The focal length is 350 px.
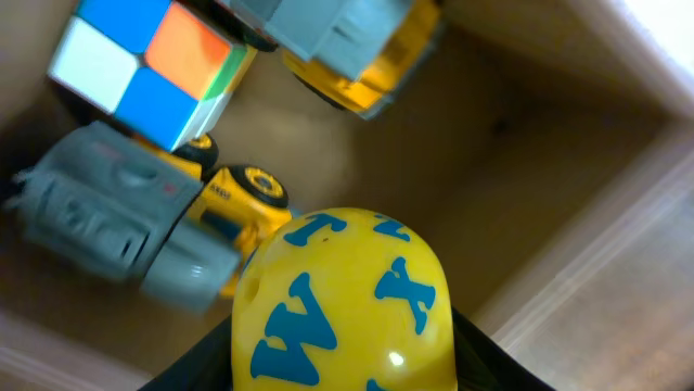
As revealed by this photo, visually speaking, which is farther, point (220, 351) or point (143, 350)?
point (143, 350)

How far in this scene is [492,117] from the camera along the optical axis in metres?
0.186

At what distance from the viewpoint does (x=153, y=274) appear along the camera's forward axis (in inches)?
5.32

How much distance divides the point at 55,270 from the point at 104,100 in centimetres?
6.7

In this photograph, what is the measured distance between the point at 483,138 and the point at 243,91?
128mm

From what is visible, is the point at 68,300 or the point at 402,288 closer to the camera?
the point at 402,288

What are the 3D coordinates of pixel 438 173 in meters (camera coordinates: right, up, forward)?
(0.050, 0.013, 0.196)

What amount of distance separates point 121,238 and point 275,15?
96mm

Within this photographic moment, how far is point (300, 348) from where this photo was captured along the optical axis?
2.59 inches

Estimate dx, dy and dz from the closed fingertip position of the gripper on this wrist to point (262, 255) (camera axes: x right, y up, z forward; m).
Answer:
(-0.018, 0.021, -0.017)

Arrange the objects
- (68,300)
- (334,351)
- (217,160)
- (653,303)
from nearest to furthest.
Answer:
(334,351) < (68,300) < (217,160) < (653,303)

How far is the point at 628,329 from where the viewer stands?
0.246 m

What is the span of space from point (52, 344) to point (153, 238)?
47mm

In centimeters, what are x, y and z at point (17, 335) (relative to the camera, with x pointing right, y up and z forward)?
(-11.0, -4.6, 11.6)

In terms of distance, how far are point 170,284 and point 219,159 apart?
0.077m

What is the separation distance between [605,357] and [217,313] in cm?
27.4

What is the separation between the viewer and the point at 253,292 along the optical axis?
0.240 feet

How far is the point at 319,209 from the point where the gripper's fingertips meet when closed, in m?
0.112

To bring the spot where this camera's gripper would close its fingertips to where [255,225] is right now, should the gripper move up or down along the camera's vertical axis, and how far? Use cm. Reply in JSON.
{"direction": "up", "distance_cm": 2.1}

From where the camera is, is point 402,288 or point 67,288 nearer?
point 402,288

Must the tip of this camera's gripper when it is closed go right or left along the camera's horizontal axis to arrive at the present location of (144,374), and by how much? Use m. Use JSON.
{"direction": "left", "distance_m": 0.072}

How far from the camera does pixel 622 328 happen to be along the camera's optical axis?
0.246 metres

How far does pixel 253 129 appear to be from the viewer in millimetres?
186

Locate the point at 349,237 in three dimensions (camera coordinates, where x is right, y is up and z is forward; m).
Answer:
(0.000, -0.009, 0.077)

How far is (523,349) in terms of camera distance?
0.249m

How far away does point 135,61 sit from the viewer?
127mm

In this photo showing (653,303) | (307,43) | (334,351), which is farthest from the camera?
(653,303)
